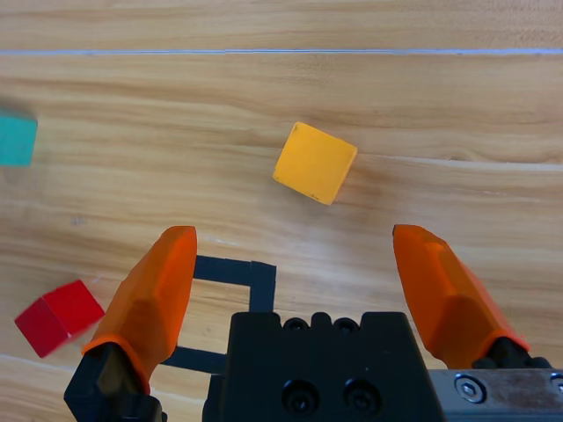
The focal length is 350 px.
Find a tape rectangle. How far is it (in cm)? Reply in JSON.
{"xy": [262, 282], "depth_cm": 26.7}
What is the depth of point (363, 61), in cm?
22.7
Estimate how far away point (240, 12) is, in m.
0.241
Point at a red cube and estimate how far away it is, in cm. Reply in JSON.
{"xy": [59, 316], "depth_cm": 27.0}
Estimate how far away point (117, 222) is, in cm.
28.9
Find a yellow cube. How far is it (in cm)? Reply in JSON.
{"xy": [315, 163], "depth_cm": 20.5}
